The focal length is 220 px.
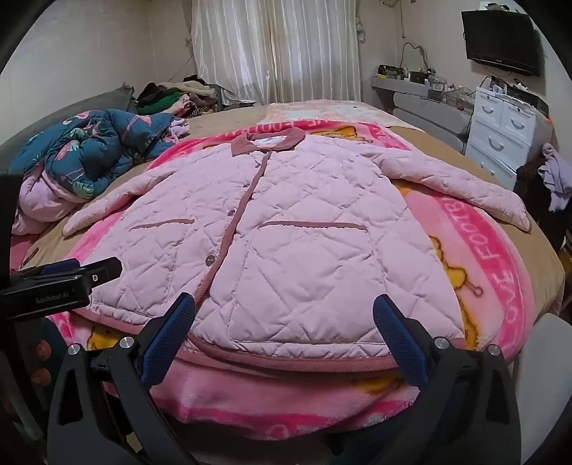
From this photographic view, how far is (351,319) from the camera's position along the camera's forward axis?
0.152 metres

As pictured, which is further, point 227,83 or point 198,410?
point 227,83

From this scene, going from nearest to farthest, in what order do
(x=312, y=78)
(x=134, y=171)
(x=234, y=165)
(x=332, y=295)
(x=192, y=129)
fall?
1. (x=332, y=295)
2. (x=234, y=165)
3. (x=134, y=171)
4. (x=192, y=129)
5. (x=312, y=78)

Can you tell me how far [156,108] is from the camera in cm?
163.2

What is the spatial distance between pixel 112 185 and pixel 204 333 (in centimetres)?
87.9

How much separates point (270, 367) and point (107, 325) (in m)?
0.187

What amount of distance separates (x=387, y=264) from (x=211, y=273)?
0.547 feet

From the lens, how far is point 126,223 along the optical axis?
0.992 feet

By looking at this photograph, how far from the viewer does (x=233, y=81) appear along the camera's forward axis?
2233 millimetres

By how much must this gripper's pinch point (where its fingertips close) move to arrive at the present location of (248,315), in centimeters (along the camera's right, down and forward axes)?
(-3.0, 2.7, 3.3)

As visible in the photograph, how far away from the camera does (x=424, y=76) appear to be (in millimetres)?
1487

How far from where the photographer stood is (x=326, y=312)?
0.513 feet

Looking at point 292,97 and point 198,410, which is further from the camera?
point 292,97

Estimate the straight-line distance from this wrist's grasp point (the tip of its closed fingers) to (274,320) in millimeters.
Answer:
39

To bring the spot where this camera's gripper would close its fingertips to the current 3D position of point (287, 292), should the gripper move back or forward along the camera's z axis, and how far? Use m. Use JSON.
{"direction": "forward", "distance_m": 0.042}

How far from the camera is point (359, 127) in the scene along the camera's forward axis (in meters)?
0.689

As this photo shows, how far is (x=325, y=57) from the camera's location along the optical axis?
202.3 centimetres

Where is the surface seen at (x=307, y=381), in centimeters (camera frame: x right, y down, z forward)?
(2.1, 13.3, 16.7)

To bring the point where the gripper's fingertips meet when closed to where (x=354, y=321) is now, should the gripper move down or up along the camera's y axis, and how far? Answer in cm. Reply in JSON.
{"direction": "down", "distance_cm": 2.9}

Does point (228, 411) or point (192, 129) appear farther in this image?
point (192, 129)

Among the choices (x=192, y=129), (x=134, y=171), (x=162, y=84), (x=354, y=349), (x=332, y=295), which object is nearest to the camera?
(x=354, y=349)

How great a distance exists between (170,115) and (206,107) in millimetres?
1424

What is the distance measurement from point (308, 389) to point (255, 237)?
6.49 inches

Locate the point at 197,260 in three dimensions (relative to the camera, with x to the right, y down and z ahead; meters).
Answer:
(-0.093, 0.027, 0.220)

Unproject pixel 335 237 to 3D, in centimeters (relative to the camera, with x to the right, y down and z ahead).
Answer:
(5.3, 0.3, 22.1)

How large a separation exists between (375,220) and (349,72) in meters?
2.879

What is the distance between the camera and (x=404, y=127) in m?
0.794
